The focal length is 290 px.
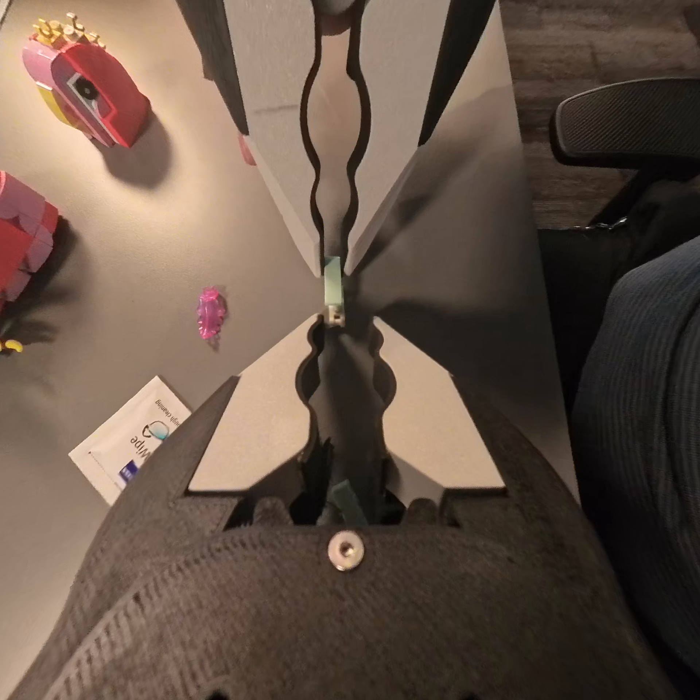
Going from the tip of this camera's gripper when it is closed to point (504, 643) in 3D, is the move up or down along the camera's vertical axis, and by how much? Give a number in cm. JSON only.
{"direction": "down", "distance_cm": 5.6}

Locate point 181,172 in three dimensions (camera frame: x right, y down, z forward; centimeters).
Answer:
(-9.8, -10.3, 17.1)

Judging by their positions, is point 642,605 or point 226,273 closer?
point 226,273

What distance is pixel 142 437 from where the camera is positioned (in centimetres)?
13.7

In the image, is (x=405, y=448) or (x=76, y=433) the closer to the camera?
(x=405, y=448)

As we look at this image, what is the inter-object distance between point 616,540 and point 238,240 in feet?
1.018

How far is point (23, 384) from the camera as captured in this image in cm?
14.2

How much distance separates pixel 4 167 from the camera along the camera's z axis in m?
0.168

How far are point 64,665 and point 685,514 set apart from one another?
0.259 metres

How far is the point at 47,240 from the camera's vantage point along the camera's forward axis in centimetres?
14.9

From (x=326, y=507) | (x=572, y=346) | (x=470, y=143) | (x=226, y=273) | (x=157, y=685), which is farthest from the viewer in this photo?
(x=572, y=346)

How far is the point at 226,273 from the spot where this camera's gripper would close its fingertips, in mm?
72

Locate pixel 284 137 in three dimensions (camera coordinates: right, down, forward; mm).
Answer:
(-23, -73, 101)

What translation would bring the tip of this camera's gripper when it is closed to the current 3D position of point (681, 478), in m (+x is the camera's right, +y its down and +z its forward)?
(0.184, 0.086, 0.011)

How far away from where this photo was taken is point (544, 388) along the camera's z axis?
15.0 cm

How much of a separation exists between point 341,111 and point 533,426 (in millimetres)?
215

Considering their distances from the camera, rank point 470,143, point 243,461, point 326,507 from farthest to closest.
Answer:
point 470,143 > point 326,507 > point 243,461

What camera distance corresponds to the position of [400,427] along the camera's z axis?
0.255 ft

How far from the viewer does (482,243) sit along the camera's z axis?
16.7cm

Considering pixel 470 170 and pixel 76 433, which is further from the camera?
pixel 470 170

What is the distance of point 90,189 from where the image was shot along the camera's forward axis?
167 millimetres

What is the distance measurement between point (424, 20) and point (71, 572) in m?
0.241

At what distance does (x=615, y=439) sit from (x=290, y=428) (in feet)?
0.766

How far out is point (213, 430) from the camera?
0.250ft

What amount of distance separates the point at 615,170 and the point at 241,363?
56.30 inches

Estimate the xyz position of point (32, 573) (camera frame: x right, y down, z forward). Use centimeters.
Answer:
(-13.6, 9.5, 12.5)

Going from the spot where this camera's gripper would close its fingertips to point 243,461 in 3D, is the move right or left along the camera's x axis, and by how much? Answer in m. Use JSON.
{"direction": "left", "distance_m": 0.025}
